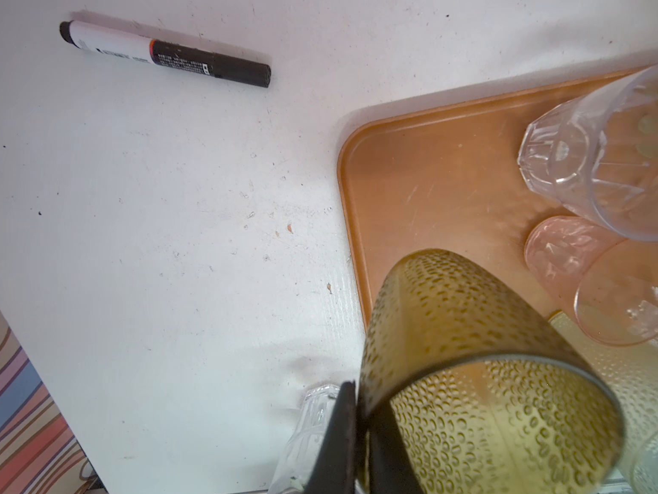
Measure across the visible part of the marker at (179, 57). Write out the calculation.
Actual span ≈ 14.6 cm
Edges: (60, 30), (270, 79)
Apparent span = √((270 - 60)² + (79 - 30)²) = 216 px
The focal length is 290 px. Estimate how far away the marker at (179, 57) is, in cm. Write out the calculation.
Distance = focal length · actual span / apparent span = 290 · 14.6 / 216 = 19.6 cm
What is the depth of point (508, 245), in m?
0.249
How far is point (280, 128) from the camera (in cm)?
22.9
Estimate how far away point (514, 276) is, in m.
0.258
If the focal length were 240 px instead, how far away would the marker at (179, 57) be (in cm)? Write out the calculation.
Distance = focal length · actual span / apparent span = 240 · 14.6 / 216 = 16.2 cm
